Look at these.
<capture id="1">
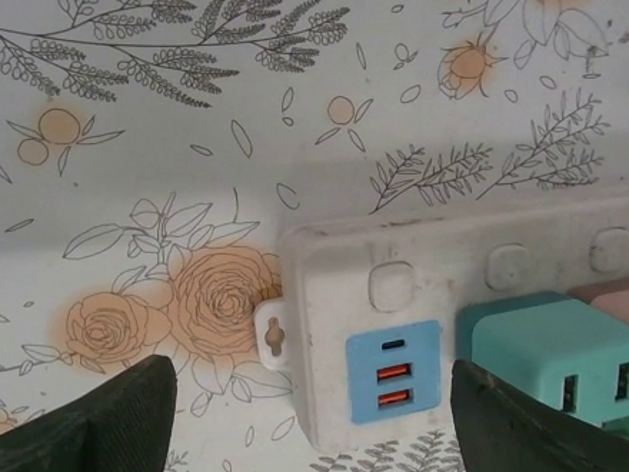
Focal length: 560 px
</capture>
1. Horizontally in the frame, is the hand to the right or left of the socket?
left
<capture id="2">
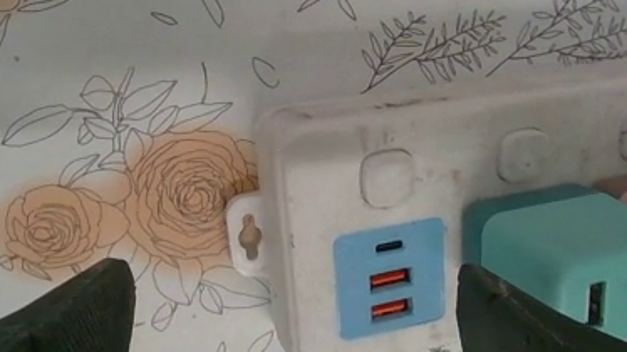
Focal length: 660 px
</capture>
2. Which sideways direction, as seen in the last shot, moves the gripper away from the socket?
left
